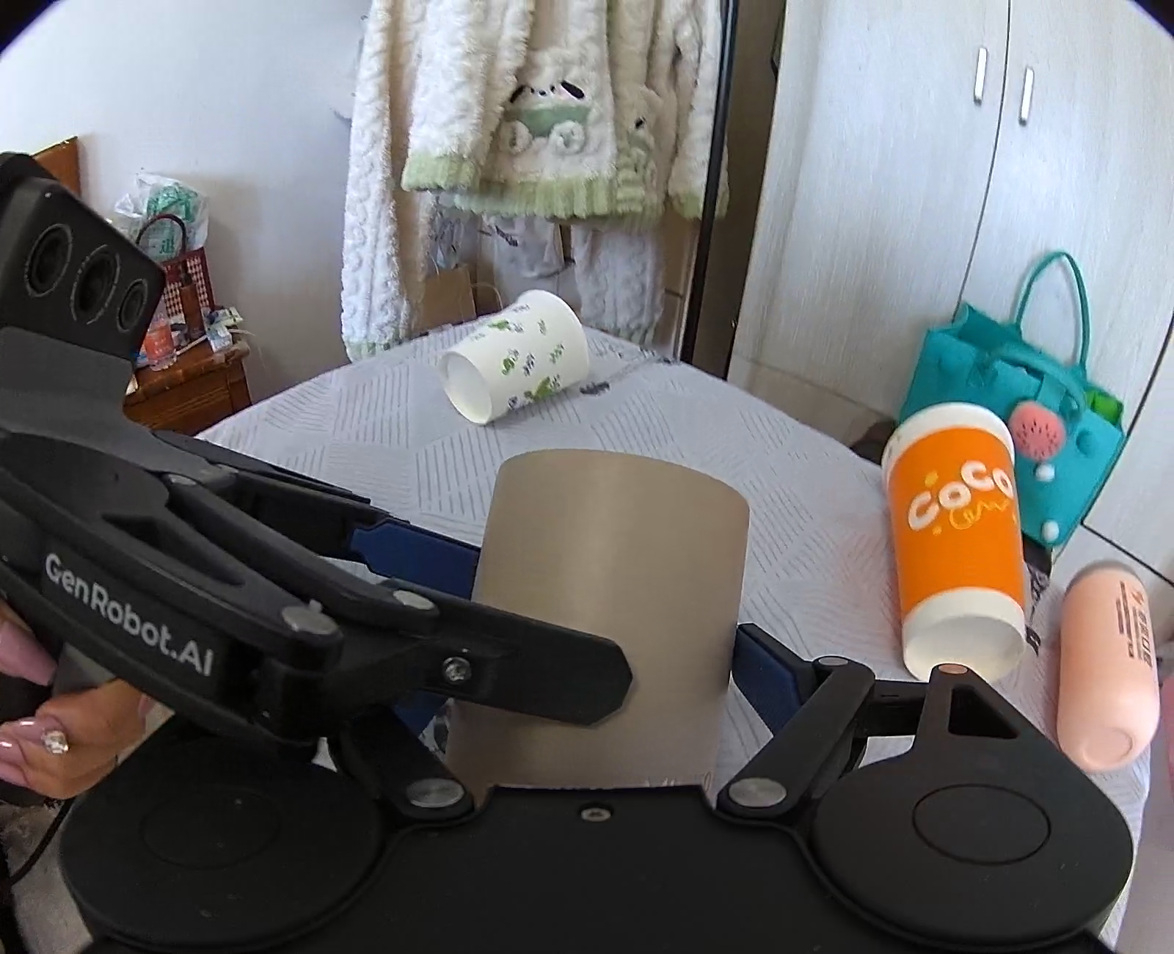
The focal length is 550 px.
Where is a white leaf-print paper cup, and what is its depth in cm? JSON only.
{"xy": [513, 357], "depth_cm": 32.2}
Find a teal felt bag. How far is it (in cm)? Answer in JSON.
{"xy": [1020, 396], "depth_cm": 49.6}
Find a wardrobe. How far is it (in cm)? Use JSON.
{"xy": [916, 183], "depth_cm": 59.2}
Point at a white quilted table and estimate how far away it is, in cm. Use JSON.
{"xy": [366, 456], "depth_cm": 31.3}
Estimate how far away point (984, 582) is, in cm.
18.5
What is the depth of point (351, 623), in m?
0.073
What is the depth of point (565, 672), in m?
0.099
